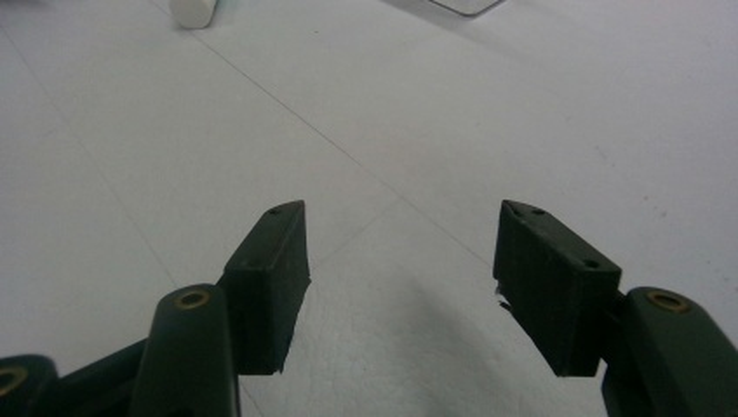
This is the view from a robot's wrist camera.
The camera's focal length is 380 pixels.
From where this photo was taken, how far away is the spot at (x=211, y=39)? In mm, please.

248

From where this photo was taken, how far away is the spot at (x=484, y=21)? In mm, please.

248

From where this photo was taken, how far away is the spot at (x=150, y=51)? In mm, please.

242

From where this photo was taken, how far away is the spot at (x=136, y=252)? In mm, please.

155

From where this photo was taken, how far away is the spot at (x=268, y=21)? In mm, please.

258

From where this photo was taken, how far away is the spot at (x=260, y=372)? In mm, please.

75

